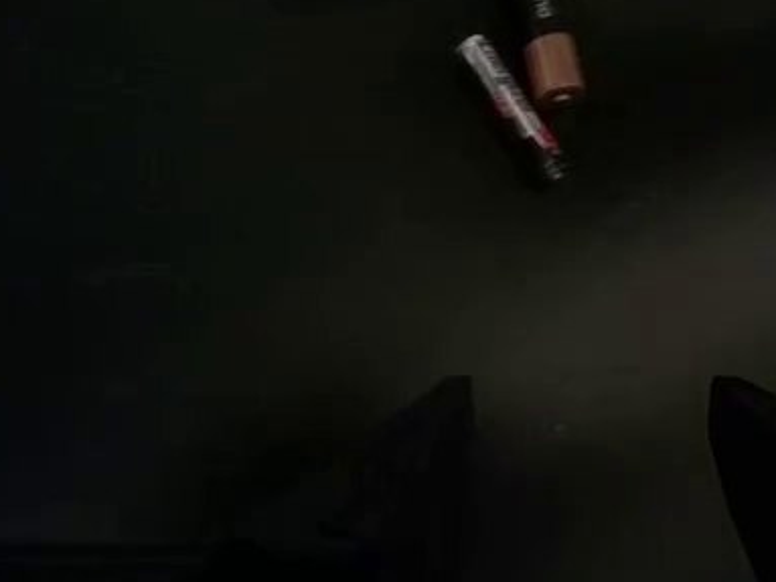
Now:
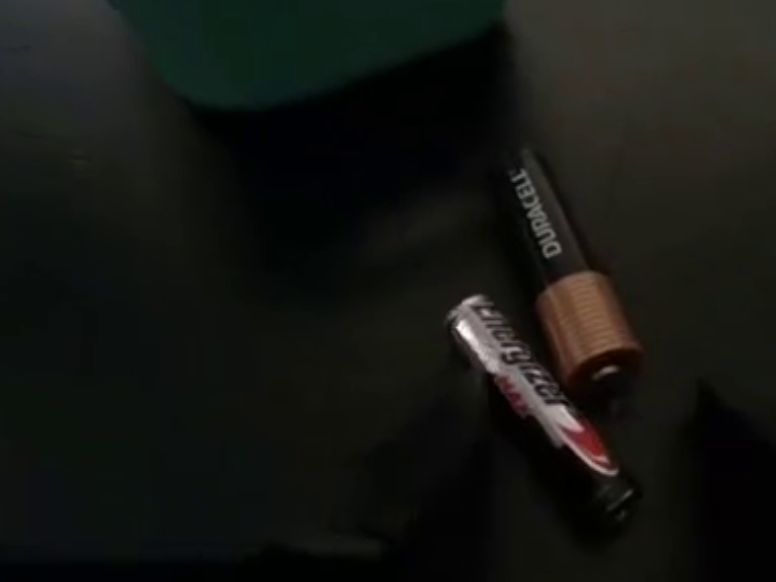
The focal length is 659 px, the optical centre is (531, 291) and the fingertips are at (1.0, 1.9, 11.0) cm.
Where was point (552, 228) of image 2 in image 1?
out of view
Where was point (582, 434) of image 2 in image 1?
[541, 130]
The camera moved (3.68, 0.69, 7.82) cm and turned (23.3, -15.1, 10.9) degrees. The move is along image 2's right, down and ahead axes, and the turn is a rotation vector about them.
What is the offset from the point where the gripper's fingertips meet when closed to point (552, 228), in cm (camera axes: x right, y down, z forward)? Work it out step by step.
Same point in image 1: out of view, so can't triangulate
Depth: about 11.9 cm
Right of the camera = (x - centre x) * depth / focal length = (552 - 531) * 11.9 / 659 = 0.4 cm
Down from the camera = (y - centre y) * depth / focal length = (228 - 291) * 11.9 / 659 = -1.1 cm
Offset = (right, down, depth) - fingertips = (0.4, -1.1, 11.9) - (1.0, 1.9, 11.0) = (-0.6, -3.0, 0.9) cm
Is that point where the fingertips would close? no
